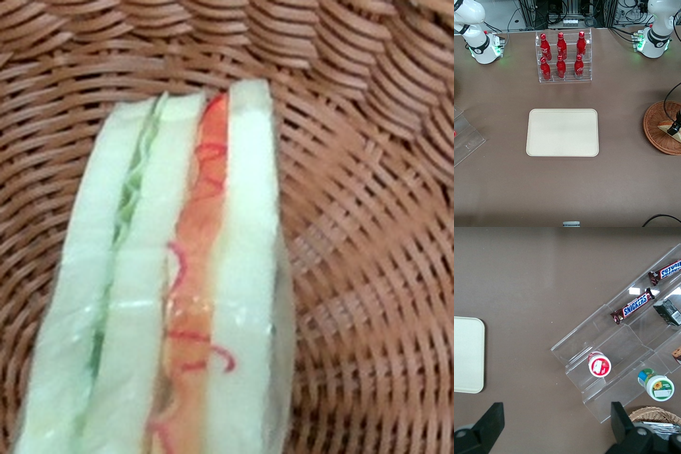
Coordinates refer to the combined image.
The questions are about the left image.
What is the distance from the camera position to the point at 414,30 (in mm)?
192

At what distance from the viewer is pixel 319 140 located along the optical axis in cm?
22.7

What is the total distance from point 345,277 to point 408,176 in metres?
0.04

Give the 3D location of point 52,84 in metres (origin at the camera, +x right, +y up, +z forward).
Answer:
(-0.053, 0.043, 0.234)

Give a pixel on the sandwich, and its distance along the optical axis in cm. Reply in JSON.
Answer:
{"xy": [163, 401], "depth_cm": 14.4}

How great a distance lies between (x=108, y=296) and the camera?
0.531 feet

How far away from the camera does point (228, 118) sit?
19.3 cm

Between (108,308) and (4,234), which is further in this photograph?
(4,234)

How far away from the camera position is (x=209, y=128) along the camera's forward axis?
0.628ft

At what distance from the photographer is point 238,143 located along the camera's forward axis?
186 millimetres

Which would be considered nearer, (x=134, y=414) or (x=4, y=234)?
(x=134, y=414)

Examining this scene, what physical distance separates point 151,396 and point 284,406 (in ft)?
0.13

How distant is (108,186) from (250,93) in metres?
0.05

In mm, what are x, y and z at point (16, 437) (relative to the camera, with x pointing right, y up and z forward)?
(-42, -42, 147)

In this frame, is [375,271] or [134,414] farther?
[375,271]

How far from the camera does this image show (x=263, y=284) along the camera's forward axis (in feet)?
0.54

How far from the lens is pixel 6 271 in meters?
0.24

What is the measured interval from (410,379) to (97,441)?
4.83 inches
